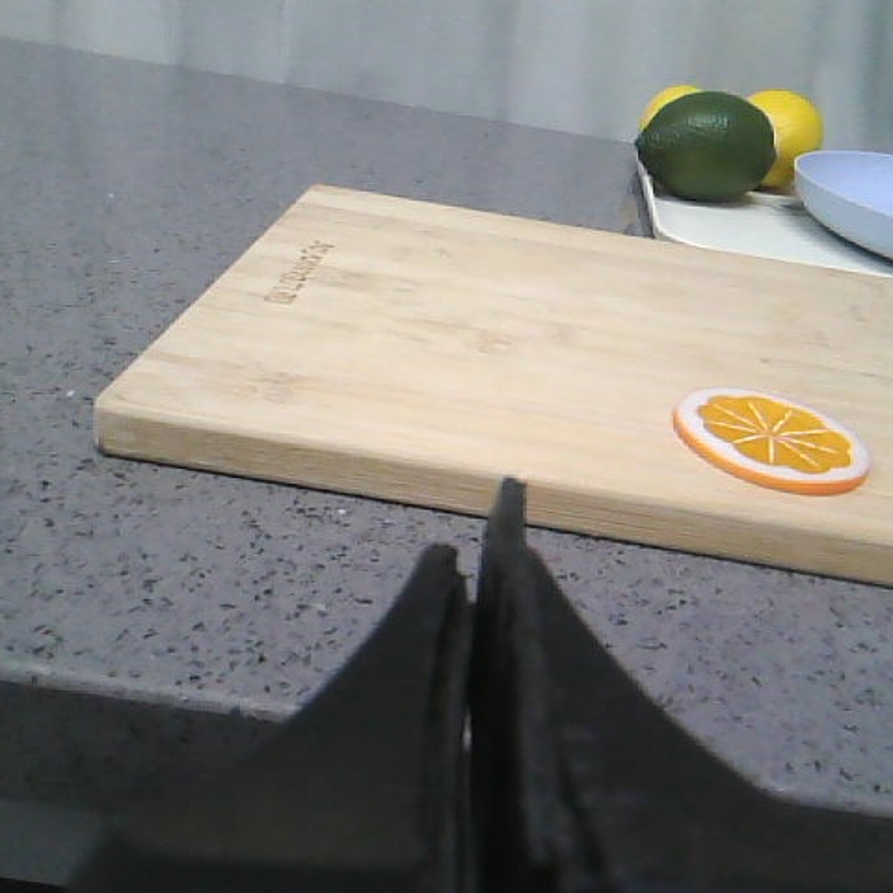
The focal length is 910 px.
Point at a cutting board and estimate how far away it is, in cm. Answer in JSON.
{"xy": [406, 352], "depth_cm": 30.6}
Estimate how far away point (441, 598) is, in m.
0.105
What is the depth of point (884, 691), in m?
0.217
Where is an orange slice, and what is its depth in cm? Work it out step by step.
Position in the image: (767, 438)
Endpoints: (675, 409), (865, 472)
Size in the image = sqrt((865 - 675)^2 + (472 - 409)^2) = 200 px
Real size ≈ 5.8 cm
Depth = focal length * real size / size in the image = 910 * 5.8 / 200 = 26.4 cm
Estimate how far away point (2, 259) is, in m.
0.367
